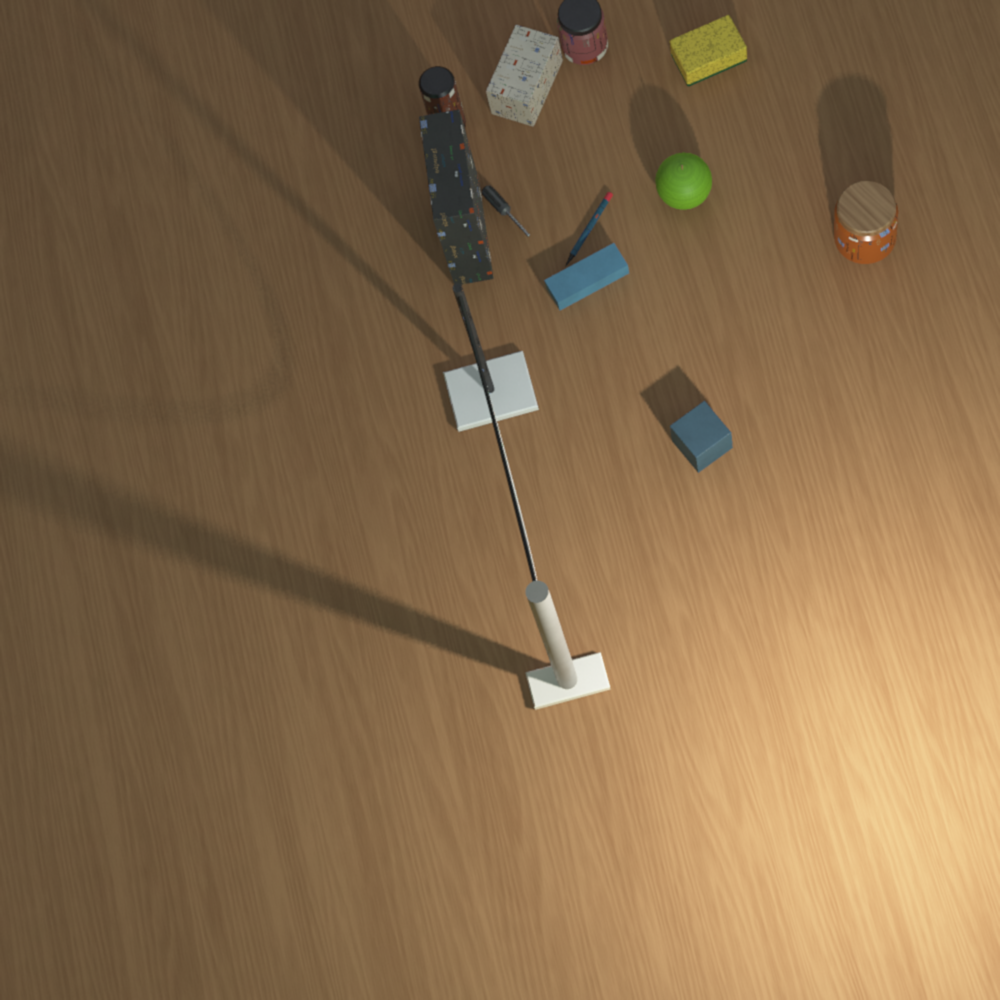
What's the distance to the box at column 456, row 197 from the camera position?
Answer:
3.40 m.
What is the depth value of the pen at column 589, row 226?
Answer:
3.59 m.
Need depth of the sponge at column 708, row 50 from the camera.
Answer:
3.63 m.
